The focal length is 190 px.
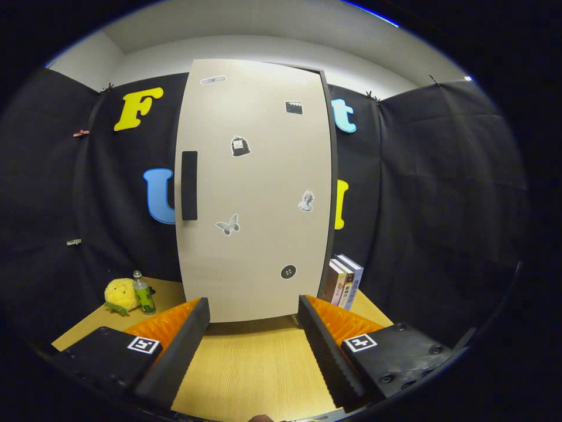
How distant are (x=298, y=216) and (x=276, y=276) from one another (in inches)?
6.06

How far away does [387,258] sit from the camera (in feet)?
3.230

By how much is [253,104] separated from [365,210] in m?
0.898

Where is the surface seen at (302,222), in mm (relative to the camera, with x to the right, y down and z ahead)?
(45, 26, 390)

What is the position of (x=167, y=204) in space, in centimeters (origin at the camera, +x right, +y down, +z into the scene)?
(-46.2, -3.4, 69.1)

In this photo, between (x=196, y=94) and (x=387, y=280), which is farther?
(x=387, y=280)

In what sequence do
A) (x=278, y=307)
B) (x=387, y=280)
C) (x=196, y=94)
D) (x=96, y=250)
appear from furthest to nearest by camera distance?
1. (x=387, y=280)
2. (x=96, y=250)
3. (x=278, y=307)
4. (x=196, y=94)

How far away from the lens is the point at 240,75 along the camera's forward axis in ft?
1.036

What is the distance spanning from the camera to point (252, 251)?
1.188ft

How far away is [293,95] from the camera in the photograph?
1.158 feet

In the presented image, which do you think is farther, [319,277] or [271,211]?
[319,277]

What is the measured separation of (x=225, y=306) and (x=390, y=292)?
3.315 ft

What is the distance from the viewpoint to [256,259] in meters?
0.367

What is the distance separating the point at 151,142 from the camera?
0.664 metres

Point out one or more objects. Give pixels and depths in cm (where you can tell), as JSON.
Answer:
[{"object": "small green bottle", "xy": [143, 292], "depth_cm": 43.7}, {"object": "dark vertical handle", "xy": [189, 185], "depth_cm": 28.7}, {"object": "yellow plush toy", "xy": [120, 295], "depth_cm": 40.4}, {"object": "shoe cabinet", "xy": [256, 193], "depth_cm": 35.2}, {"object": "wooden table", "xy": [250, 363]}]

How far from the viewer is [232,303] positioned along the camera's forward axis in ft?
1.181

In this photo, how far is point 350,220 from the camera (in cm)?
100.4

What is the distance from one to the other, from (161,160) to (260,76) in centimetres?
59.8
